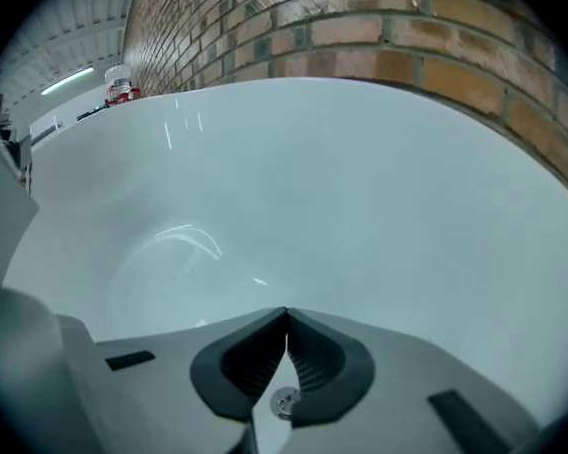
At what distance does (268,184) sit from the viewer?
0.938ft

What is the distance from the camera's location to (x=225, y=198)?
0.381 m

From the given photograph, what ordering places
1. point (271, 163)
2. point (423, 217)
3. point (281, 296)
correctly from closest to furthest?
1. point (423, 217)
2. point (271, 163)
3. point (281, 296)

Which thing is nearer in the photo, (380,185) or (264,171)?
(380,185)

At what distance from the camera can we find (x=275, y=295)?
0.338m

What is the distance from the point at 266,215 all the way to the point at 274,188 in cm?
6.6

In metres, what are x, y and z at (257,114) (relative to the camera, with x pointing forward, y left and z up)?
(0.235, 0.046, 0.200)

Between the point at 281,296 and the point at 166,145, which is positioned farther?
the point at 166,145

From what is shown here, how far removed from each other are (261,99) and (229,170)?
0.567ft

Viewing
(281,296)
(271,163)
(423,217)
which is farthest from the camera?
(281,296)

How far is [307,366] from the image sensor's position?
74 millimetres

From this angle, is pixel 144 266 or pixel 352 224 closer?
pixel 352 224

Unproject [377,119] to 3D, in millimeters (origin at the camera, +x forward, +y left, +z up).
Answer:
(138, -106, 125)

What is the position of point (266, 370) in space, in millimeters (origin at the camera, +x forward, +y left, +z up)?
(76, 12, -95)

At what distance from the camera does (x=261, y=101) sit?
0.720ft

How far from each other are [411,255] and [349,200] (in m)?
0.108

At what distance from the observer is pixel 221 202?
1.294ft

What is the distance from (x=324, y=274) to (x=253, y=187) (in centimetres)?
22.4

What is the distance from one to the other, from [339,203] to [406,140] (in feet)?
0.383

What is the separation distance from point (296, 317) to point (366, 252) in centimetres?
16.1

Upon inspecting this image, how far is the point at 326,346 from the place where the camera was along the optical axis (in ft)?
0.201

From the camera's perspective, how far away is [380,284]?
0.195 meters

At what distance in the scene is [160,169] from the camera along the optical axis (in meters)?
0.465
